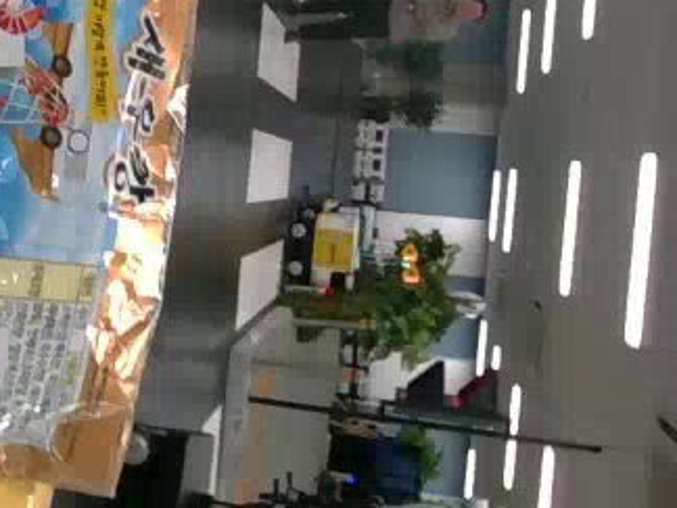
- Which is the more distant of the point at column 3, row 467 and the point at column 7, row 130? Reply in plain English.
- Looks like the point at column 3, row 467.
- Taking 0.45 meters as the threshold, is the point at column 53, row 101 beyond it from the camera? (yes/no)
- No
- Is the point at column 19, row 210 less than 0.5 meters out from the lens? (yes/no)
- Yes
